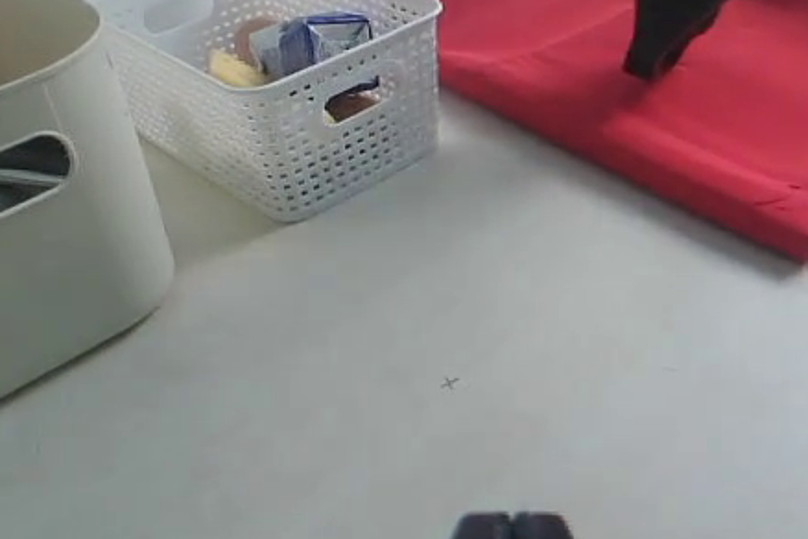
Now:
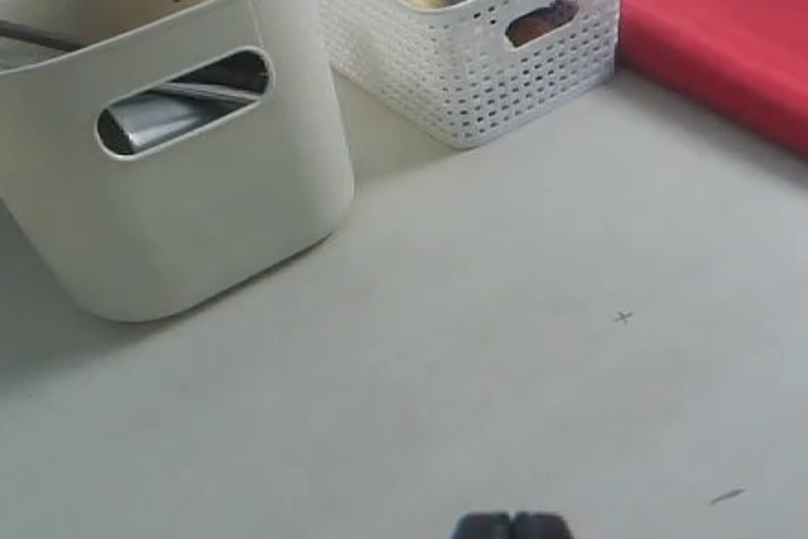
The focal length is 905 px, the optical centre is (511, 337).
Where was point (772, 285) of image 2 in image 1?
[588, 344]
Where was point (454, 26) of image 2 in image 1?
[270, 104]
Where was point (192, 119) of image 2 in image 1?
out of view
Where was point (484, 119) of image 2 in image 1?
[308, 192]
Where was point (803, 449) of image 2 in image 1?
[619, 501]
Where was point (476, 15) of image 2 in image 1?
[292, 93]
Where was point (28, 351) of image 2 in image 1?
out of view
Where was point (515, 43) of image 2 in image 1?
[336, 118]
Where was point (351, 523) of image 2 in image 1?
out of view
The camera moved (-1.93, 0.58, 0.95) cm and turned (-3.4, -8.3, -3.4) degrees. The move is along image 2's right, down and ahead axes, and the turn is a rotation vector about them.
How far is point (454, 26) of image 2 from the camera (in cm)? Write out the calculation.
In image 1: (270, 104)
Lens distortion: small
Without the rotation = (270, 104) rotated by (3.4, 8.3, 3.4) degrees = (419, 43)
Parallax in x = 419 − 454 = -35 px
Pixels from centre = 419 − 511 = -92 px
Depth = (focal length × move right − pixels from centre × move ahead) ÷ parallax = (905 × (-1.93) − (-92) × 0.95) ÷ (-35) = (-1746.65 − (-87.4)) ÷ (-35) = -1659.25 ÷ (-35) = 47.4 cm
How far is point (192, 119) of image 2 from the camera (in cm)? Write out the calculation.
In image 1: out of view, so can't triangulate
Depth ≈ 45.5 cm
